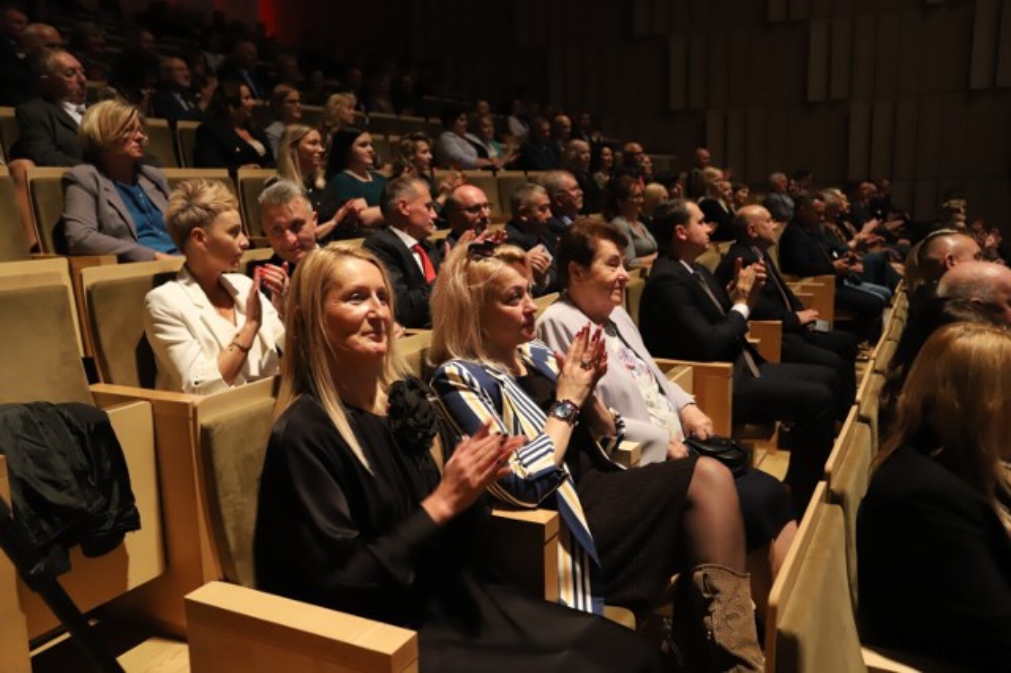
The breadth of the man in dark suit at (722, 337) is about 0.4 metres.
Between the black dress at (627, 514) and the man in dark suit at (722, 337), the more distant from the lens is the man in dark suit.
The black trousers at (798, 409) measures 0.4 metres across.
